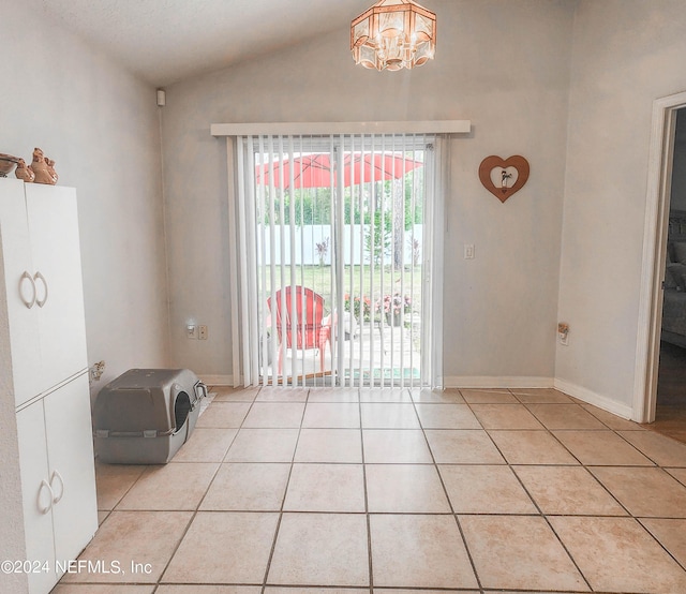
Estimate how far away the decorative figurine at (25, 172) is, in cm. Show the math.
Opposite edges: (23, 159), (23, 181)
Real size ≈ 8.3 cm
Size in the image = 181 - 159 = 22 px
Focal length ≈ 490 px
Depth = focal length * real size / size in the image = 490 * 8.3 / 22 = 184.9 cm
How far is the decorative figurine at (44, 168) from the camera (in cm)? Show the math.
Opposite edges: (38, 147), (46, 184)
Real size ≈ 14.7 cm
Size in the image = sqrt((46 - 38)^2 + (184 - 147)^2) = 38 px
Depth = focal length * real size / size in the image = 490 * 14.7 / 38 = 189.6 cm
